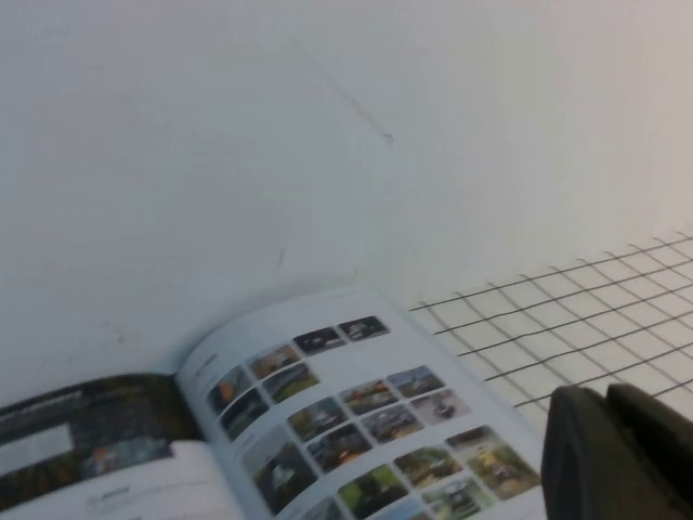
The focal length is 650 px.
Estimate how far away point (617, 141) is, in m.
0.764
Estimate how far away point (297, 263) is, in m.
0.623
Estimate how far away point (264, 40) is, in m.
0.504
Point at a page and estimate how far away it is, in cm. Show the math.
Position in the image: (336, 414)
Opposite edges: (191, 404), (502, 404)
Span in pixels = 502 − 191 = 311 px
Actual span ≈ 26.0 cm
Depth = focal length × actual span ÷ span in pixels = 650 × 26.0 ÷ 311 = 54.3 cm
